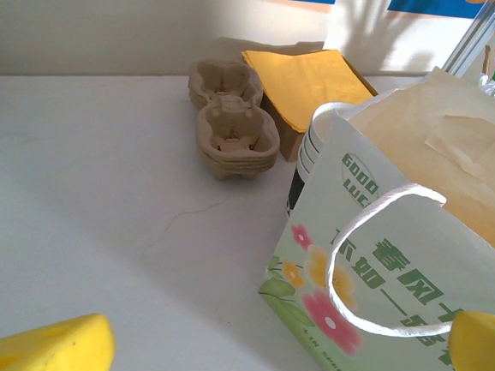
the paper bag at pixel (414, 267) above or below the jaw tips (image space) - above
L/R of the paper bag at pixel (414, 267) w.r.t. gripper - right
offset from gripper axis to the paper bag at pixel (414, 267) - 0.074 m right; 0.039 m down
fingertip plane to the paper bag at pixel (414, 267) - 0.082 m
